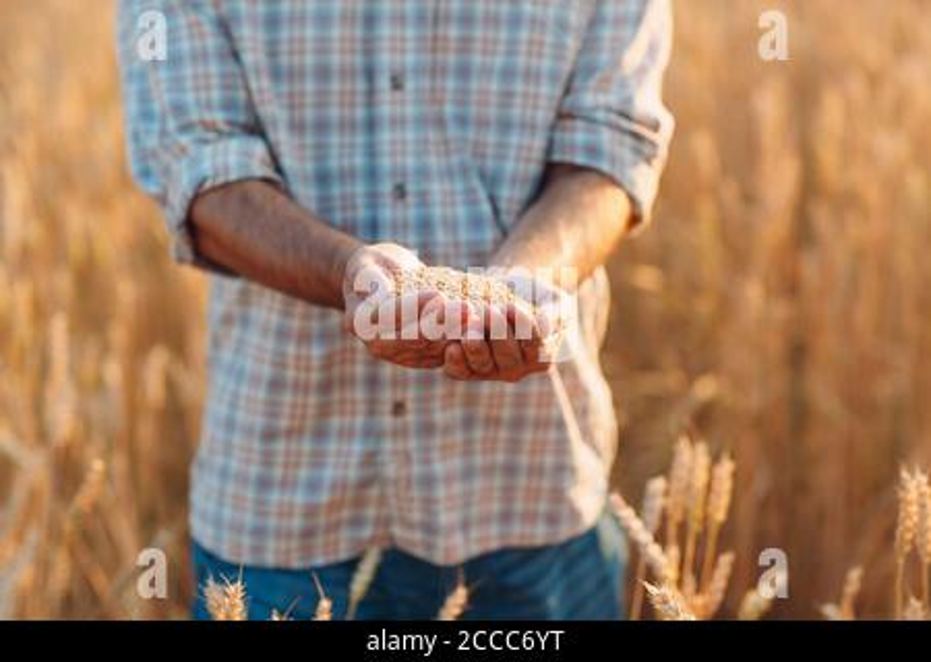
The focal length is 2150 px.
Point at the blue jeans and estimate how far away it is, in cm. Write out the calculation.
Pixel: (429, 584)
Edge pixels: (197, 592), (623, 572)
Size in the image = √((623 − 197)² + (592 − 572)²) = 426 px
Real size ≈ 38.0 cm
Depth = focal length × real size ÷ size in the image = 2150 × 38.0 ÷ 426 = 191.8 cm
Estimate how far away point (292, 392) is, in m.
1.839
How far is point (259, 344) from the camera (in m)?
1.857
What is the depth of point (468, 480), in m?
1.881
